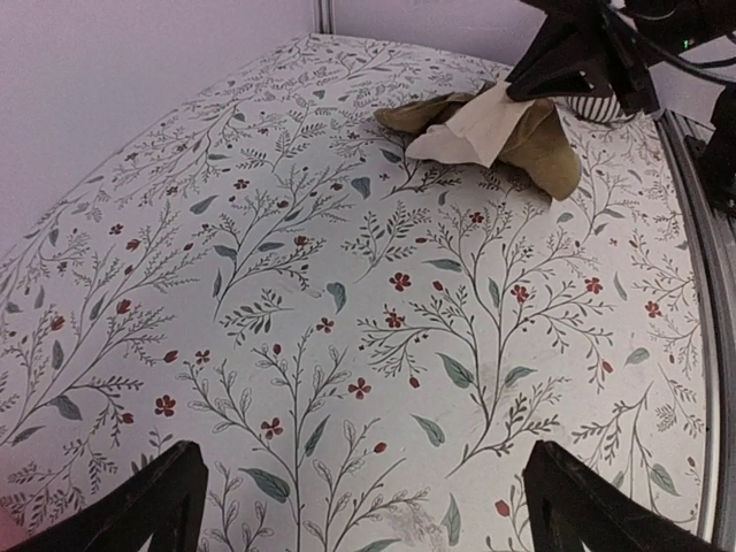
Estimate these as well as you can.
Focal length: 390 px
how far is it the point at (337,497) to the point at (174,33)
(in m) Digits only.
0.597
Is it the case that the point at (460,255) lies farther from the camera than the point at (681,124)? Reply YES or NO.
NO
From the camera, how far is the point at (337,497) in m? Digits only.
0.202
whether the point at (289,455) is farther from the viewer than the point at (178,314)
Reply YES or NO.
NO
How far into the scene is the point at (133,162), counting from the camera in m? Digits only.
0.426
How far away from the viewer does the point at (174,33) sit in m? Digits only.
0.452
